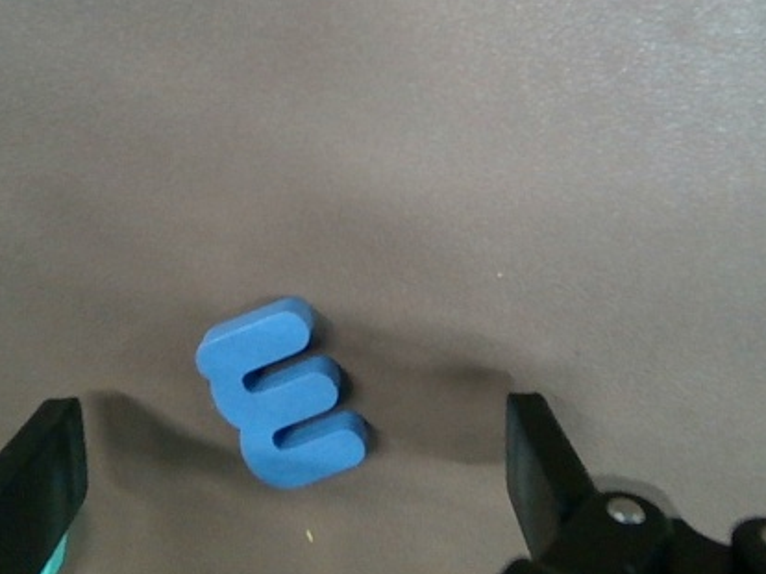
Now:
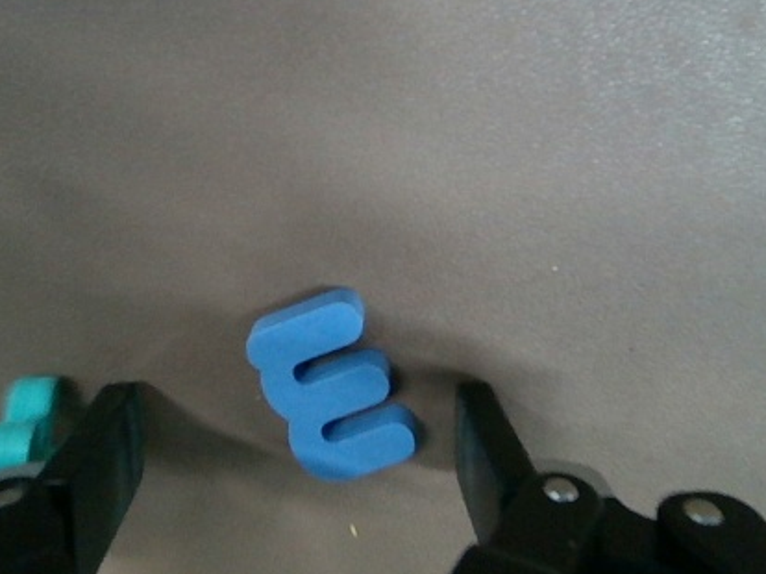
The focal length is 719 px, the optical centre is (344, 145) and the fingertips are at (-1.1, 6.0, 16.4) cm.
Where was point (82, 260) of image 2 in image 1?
[36, 272]
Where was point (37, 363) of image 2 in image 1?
out of view
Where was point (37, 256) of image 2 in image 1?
out of view
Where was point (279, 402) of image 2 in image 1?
[229, 411]
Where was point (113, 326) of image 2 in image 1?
[70, 338]
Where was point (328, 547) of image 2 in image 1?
[286, 552]
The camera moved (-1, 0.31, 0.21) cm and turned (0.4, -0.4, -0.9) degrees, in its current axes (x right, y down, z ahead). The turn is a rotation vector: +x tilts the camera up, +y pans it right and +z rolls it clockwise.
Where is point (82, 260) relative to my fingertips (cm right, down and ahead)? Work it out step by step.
Match in image 1: (36, 272)
Lens distortion: small
Without the rotation = (36, 272) rotated by (-0.4, 0.4, 0.9) degrees = (40, 272)
Parallax in x = 40 - 82 = -42 px
Pixels from centre = 40 - 344 = -304 px
Depth = (focal length * move right - pixels from centre * move ahead) / parallax = (719 * (-1) - (-304) * 0.21) / (-42) = (-719 - (-63.84)) / (-42) = -655.16 / (-42) = 15.6 cm
Right of the camera = (x - centre x) * depth / focal length = (82 - 344) * 15.6 / 719 = -5.7 cm
Down from the camera = (y - centre y) * depth / focal length = (260 - 145) * 15.6 / 719 = 2.5 cm
Offset = (right, down, depth) - fingertips = (-5.7, 2.5, 15.6) - (-1.1, 6.0, 16.4) = (-4.6, -3.5, -0.8) cm
Between the fingers? no
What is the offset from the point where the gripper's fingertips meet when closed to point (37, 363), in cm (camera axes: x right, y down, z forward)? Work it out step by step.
Match in image 1: out of view, so can't triangulate
Depth ~ 15.1 cm
Right of the camera = (x - centre x) * depth / focal length = (37 - 344) * 15.1 / 719 = -6.4 cm
Down from the camera = (y - centre y) * depth / focal length = (363 - 145) * 15.1 / 719 = 4.6 cm
Offset = (right, down, depth) - fingertips = (-6.4, 4.6, 15.1) - (-1.1, 6.0, 16.4) = (-5.3, -1.4, -1.3) cm
Between the fingers? no
